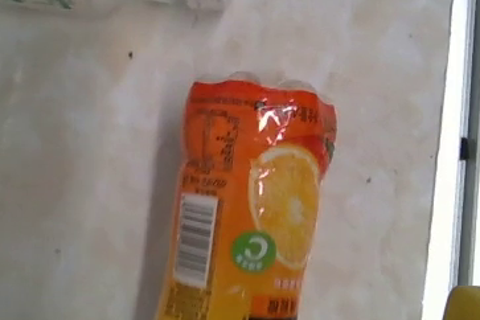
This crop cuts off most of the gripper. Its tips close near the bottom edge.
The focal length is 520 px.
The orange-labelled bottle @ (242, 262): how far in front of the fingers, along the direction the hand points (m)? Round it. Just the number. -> 0.08
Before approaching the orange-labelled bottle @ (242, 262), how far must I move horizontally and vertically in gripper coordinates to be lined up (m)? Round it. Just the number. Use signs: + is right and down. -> 0.01, 0.06
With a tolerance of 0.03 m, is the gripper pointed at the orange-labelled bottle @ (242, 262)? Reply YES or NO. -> NO
